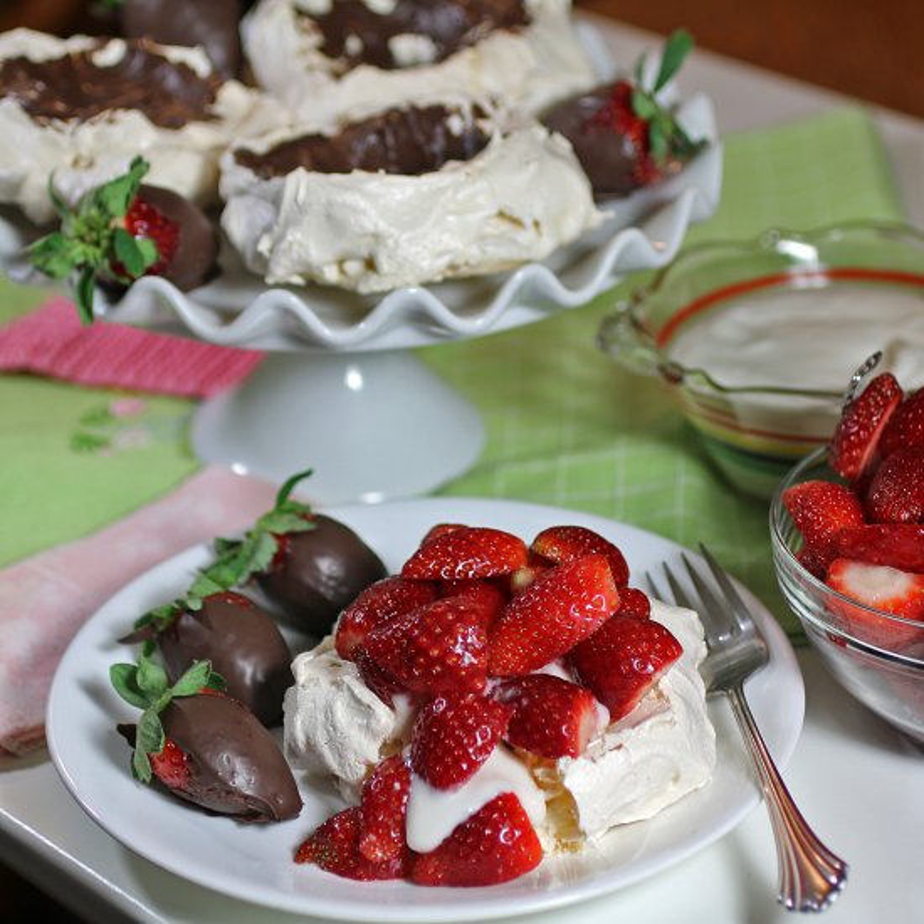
How wide is the chocolate dipped strawberry at (x=126, y=239) where the fingers would close on it? [cm] Measured across, the chocolate dipped strawberry at (x=126, y=239) comes to 3.8cm.
Actual length of the chocolate dipped strawberry at (x=126, y=239), please. [cm] From one end to the other, the chocolate dipped strawberry at (x=126, y=239) is roughly 5.8cm.
Next, the distance between the silver fork at (x=728, y=679) and the sliced strawberry at (x=553, y=615). [cm] As the crow flies, the silver fork at (x=728, y=679) to the sliced strawberry at (x=553, y=615) is 6.5cm.
What is the longest measurement of the cake stand pedestal at (x=343, y=425)? [cm] The longest measurement of the cake stand pedestal at (x=343, y=425) is around 9.8cm.
How long would the meringue pavlova shell at (x=407, y=207) be if I held it up to a ruler? [cm] Measured end to end, the meringue pavlova shell at (x=407, y=207) is approximately 11.3cm.
I need to know which of the sliced strawberry at (x=553, y=615) and the cake stand pedestal at (x=343, y=425) is farther from the camera. Between the sliced strawberry at (x=553, y=615) and the cake stand pedestal at (x=343, y=425), the object deeper in the scene is the cake stand pedestal.
Where along the depth axis is the silver fork at (x=728, y=679), counting from the camera? [cm] The silver fork at (x=728, y=679) has a depth from the camera of 63.0cm.
Guess the length of the sliced strawberry at (x=553, y=615). [cm] End to end, the sliced strawberry at (x=553, y=615) spans about 3.9cm.
